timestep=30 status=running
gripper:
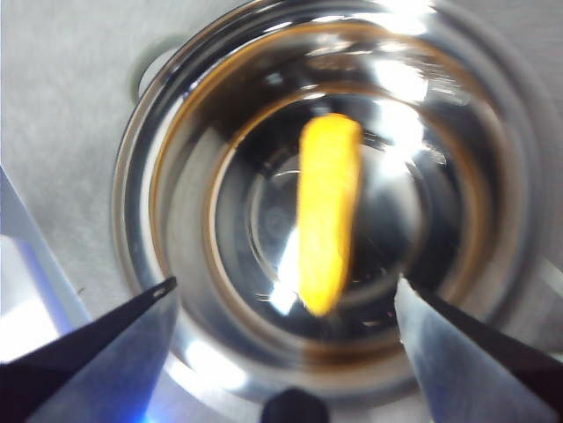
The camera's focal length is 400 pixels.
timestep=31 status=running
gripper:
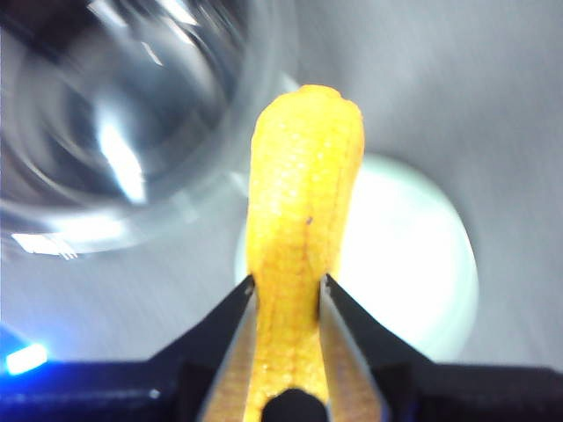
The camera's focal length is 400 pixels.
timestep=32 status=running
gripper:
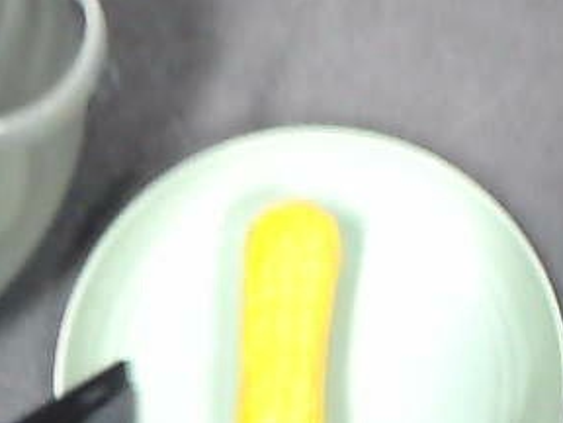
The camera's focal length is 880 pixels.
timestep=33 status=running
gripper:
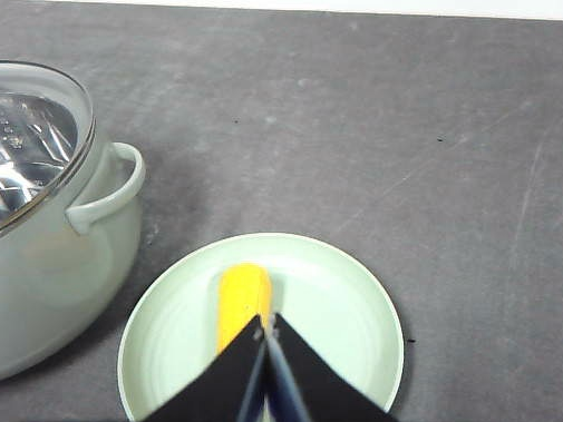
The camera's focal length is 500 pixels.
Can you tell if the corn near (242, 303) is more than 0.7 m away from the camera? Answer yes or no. no
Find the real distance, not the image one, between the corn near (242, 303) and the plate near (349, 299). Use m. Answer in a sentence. From the corn near (242, 303) to the plate near (349, 299) it is 0.087 m.
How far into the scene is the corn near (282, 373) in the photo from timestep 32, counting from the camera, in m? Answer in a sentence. The corn near (282, 373) in the photo from timestep 32 appears at a camera distance of 0.328 m.
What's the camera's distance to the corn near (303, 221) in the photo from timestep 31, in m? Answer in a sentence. From the lens, the corn near (303, 221) in the photo from timestep 31 is about 0.122 m away.
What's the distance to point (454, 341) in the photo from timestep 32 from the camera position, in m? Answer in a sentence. Relative to the camera, point (454, 341) in the photo from timestep 32 sits at a depth of 0.365 m.
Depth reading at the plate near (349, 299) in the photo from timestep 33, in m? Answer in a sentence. The camera is separated from the plate near (349, 299) in the photo from timestep 33 by 0.390 m.
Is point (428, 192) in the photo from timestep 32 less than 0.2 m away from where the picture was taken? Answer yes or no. no
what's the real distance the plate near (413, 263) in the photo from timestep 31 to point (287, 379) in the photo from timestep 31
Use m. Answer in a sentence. The straight-line distance between the plate near (413, 263) in the photo from timestep 31 and point (287, 379) in the photo from timestep 31 is 0.262 m.
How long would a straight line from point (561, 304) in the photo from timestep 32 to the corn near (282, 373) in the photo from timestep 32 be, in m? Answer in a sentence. The segment joining point (561, 304) in the photo from timestep 32 and the corn near (282, 373) in the photo from timestep 32 has a length of 0.131 m.
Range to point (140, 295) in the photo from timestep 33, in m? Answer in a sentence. From where the picture was taken, point (140, 295) in the photo from timestep 33 is about 0.419 m away.
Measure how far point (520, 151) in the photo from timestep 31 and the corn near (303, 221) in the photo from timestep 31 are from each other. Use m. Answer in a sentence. Going straight from point (520, 151) in the photo from timestep 31 to the corn near (303, 221) in the photo from timestep 31 covers 0.330 m.
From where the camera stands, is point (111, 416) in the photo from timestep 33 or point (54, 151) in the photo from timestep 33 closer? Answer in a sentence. Looking at point (111, 416) in the photo from timestep 33 and point (54, 151) in the photo from timestep 33, the camera sits closer to point (111, 416) in the photo from timestep 33.
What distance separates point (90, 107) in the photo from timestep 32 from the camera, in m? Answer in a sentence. The camera is separated from point (90, 107) in the photo from timestep 32 by 0.419 m.
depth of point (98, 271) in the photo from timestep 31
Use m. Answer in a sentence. From the lens, point (98, 271) in the photo from timestep 31 is about 0.355 m away.
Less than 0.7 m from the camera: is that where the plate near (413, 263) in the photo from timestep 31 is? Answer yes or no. yes
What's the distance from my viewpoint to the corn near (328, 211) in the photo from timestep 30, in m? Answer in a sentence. The photo places the corn near (328, 211) in the photo from timestep 30 at a depth of 0.243 m.
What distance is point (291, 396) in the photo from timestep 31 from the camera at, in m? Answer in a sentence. Point (291, 396) in the photo from timestep 31 sits 0.115 m from the camera.
